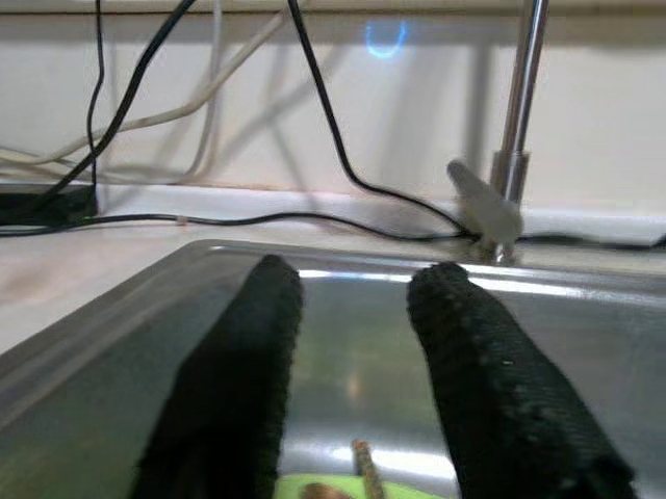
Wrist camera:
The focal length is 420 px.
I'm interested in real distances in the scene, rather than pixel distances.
the point at x=229, y=168 / the point at x=374, y=122 distance: 0.155 m
depth reading for the point at x=330, y=42: 0.371 m
distance from camera to the point at x=612, y=201: 0.368 m
